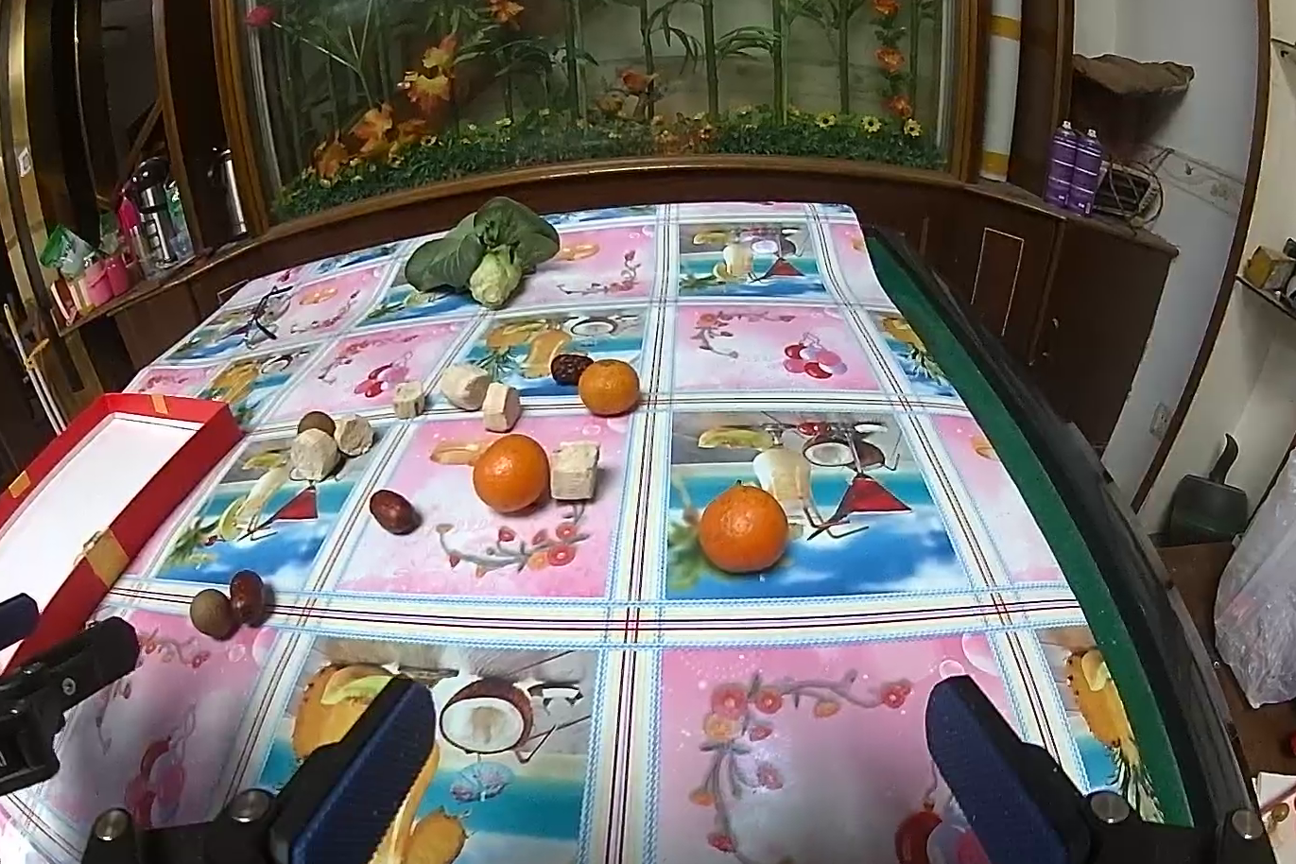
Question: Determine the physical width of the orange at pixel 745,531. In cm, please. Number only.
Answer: 3.3

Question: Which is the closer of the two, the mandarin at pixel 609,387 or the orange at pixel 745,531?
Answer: orange

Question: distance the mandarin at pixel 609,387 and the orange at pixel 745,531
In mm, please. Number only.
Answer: 123

